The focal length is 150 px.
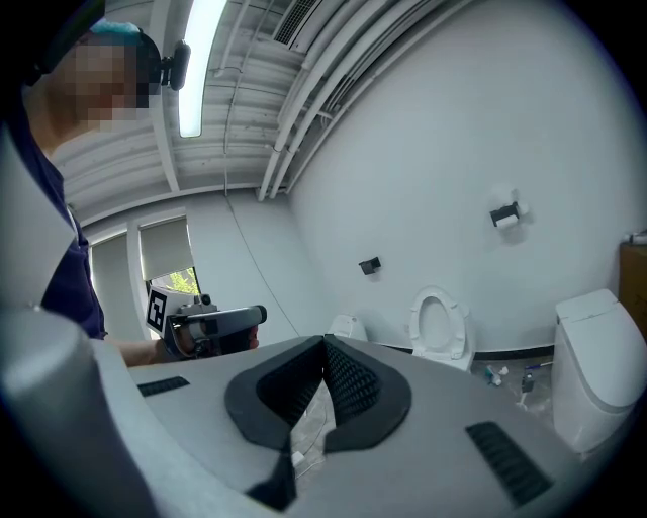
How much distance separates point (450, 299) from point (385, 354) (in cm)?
94.1

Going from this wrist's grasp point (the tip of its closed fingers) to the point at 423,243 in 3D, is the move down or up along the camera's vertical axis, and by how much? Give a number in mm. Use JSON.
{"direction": "up", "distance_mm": 174}

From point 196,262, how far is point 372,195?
206.3 centimetres

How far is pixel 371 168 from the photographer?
119.1 cm

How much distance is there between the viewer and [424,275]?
1.078m

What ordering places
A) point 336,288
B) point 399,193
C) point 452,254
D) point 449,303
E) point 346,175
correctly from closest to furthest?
point 449,303
point 452,254
point 399,193
point 346,175
point 336,288

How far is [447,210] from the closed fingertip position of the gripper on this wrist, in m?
1.180

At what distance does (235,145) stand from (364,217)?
5.642 feet

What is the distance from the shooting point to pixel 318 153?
162.2cm

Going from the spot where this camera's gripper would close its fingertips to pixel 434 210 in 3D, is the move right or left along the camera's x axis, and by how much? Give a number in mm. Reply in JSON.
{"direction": "right", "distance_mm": 788}

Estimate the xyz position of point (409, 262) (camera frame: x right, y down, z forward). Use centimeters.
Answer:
(71.1, 2.7, 115.2)

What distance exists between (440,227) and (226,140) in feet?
7.324

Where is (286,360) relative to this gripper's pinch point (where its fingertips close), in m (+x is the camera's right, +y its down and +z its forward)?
(-0.011, -0.002, -0.039)

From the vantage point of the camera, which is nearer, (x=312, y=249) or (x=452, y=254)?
(x=452, y=254)

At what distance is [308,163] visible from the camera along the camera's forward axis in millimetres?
1812

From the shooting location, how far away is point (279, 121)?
130.7cm

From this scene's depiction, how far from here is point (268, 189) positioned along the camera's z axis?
2.121m

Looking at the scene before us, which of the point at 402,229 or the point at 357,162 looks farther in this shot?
the point at 357,162

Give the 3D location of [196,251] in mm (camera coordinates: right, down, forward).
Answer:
(-1546, -96, 1558)

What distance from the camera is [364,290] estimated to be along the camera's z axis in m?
1.625

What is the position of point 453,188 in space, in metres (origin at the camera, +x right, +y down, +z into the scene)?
(0.851, -0.461, 0.765)

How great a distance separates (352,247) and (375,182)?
688 millimetres

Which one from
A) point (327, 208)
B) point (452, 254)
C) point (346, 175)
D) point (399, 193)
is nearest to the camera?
point (452, 254)

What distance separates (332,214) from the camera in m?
1.723

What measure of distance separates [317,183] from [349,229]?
2.404 ft

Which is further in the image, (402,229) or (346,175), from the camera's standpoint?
(346,175)

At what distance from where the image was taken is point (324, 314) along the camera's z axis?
7.162ft
